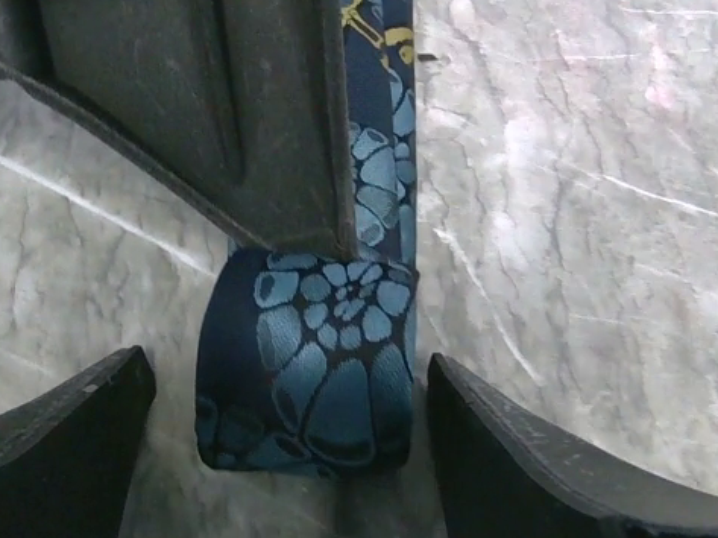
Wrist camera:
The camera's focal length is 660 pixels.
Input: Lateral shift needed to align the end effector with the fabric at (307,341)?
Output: My estimate is 0.5 cm to the right.
